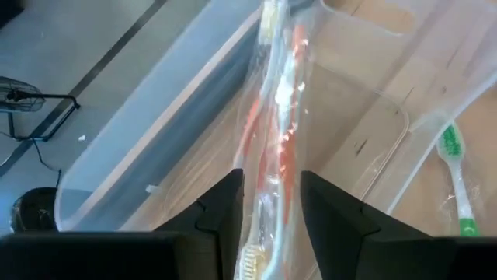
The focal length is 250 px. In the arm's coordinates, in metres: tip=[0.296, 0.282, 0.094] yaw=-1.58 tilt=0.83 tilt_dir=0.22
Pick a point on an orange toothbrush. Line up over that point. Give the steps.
Orange toothbrush: pixel (283, 101)
Going straight down, the gripper lands at: (284, 203)
Offset right in the image ≈ 0.005 m
Offset up in the image ≈ 0.060 m
Image right, in the arm's axes = (cos(yaw), sin(yaw)) = (cos(-1.58), sin(-1.58)) = (-0.009, -1.000)
Image up, in the arm's axes = (-sin(yaw), cos(yaw)) = (1.000, -0.009)
Move = offset right × image right + offset up × image up = 0.005 × (-0.009, -1.000) + 0.060 × (1.000, -0.009) = (0.060, -0.006) m
Goal = tip + move = (0.296, 0.282) + (0.060, -0.006) = (0.356, 0.276) m
Distance to move = √(0.060² + (-0.006)²) = 0.060 m
Already lined up (within 0.02 m)? 0.060 ≥ 0.02, so no
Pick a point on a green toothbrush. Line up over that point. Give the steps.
Green toothbrush: pixel (455, 171)
Going straight down, the gripper lands at: (284, 203)
Offset right in the image ≈ 0.108 m
Offset up in the image ≈ 0.023 m
Image right, in the arm's axes = (cos(yaw), sin(yaw)) = (cos(-1.58), sin(-1.58)) = (-0.009, -1.000)
Image up, in the arm's axes = (-sin(yaw), cos(yaw)) = (1.000, -0.009)
Move = offset right × image right + offset up × image up = 0.108 × (-0.009, -1.000) + 0.023 × (1.000, -0.009) = (0.022, -0.108) m
Goal = tip + move = (0.296, 0.282) + (0.022, -0.108) = (0.318, 0.174) m
Distance to move = √(0.022² + (-0.108)²) = 0.110 m
Already lined up (within 0.02 m)? 0.110 ≥ 0.02, so no
